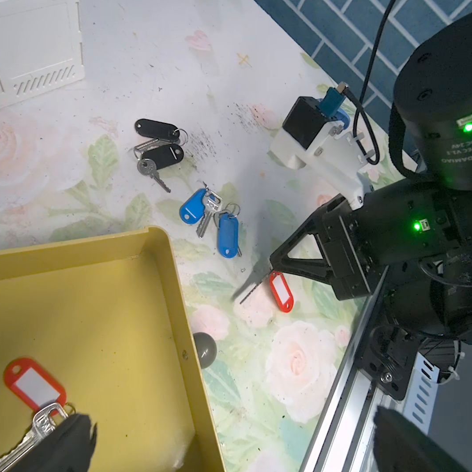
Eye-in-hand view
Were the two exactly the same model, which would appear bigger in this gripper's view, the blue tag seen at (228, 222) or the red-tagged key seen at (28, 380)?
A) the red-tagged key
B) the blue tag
A

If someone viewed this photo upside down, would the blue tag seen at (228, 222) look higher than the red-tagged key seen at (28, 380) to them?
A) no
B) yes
A

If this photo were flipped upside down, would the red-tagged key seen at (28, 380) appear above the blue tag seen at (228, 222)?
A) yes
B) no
A

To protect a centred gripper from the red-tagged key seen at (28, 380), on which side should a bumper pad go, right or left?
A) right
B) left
B

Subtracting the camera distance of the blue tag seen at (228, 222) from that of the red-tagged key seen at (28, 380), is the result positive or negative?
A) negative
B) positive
A

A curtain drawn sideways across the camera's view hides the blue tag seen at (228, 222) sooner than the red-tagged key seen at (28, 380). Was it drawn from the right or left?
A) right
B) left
A

